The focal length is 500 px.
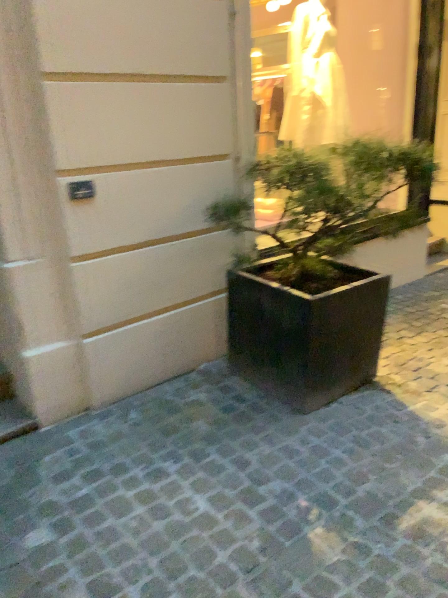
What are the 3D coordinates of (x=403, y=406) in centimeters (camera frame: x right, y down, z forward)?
(90, 57, 249)

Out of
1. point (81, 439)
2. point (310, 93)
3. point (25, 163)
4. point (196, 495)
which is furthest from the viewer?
point (310, 93)

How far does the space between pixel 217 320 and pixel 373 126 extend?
2.52 meters

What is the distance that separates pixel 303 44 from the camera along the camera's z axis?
3.68 meters

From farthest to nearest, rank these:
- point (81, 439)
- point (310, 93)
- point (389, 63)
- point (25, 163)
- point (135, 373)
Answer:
point (389, 63)
point (310, 93)
point (135, 373)
point (81, 439)
point (25, 163)

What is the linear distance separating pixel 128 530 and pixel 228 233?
163 cm

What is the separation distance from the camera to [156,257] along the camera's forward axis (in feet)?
8.34

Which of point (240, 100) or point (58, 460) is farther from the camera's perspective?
point (240, 100)

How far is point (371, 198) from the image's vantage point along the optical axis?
221 cm

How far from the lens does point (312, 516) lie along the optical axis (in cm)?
178

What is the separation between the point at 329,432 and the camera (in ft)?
7.46

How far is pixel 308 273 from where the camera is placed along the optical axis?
2418 millimetres

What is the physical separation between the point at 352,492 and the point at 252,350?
35.7 inches

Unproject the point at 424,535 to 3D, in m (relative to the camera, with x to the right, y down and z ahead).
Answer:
(0.68, 0.82, 1.68)

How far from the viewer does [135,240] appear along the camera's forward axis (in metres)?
2.44

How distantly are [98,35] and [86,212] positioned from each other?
74cm

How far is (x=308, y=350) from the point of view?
2.31m

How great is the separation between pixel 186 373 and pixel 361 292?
1047 mm

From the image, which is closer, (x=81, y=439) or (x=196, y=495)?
(x=196, y=495)

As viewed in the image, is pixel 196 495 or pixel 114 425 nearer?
pixel 196 495

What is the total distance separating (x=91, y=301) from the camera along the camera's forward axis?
235 cm

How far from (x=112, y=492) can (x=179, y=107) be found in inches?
69.6

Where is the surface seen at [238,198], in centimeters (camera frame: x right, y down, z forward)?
(9, -53, 282)
